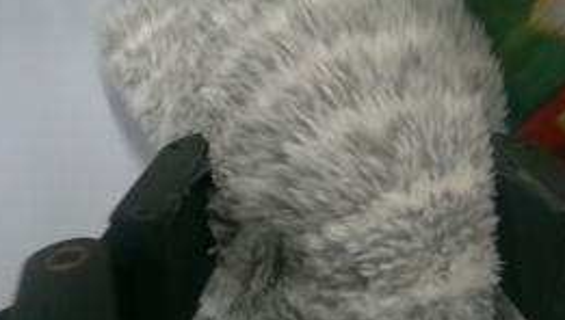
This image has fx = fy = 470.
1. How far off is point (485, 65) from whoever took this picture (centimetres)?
approximately 9.1 centimetres
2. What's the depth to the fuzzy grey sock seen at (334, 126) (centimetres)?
approximately 7.3 centimetres
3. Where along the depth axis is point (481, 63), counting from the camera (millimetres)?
approximately 89 millimetres
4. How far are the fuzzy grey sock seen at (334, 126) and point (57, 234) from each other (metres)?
approximately 0.112 metres
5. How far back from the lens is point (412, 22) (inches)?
approximately 3.0 inches
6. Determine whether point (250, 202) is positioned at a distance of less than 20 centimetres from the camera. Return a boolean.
true
